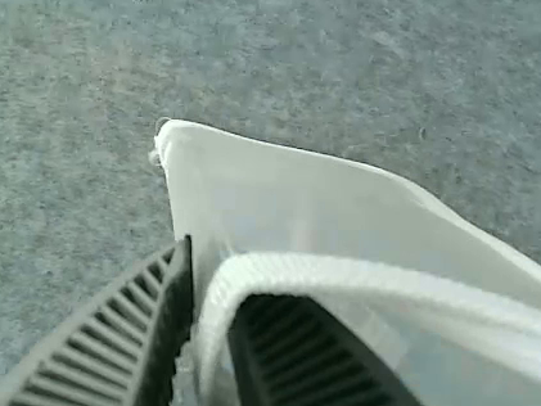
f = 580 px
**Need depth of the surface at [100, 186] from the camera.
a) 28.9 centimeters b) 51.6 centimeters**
a)

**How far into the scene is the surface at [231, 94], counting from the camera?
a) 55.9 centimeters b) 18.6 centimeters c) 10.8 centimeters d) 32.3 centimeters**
d)

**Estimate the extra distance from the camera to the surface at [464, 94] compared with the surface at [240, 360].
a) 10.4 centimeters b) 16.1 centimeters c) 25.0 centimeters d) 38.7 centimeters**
c)

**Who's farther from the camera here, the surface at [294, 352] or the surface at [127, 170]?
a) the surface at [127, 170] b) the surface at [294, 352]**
a)

